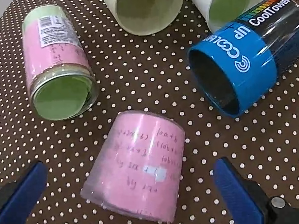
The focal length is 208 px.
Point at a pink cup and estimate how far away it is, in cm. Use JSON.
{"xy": [139, 167], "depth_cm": 12.4}
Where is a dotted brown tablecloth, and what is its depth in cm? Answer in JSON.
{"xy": [297, 163], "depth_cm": 13.7}
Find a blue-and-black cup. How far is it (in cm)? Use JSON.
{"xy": [250, 56], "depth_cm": 12.4}
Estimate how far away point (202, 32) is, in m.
0.218
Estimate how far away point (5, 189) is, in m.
0.075
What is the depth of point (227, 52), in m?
0.129
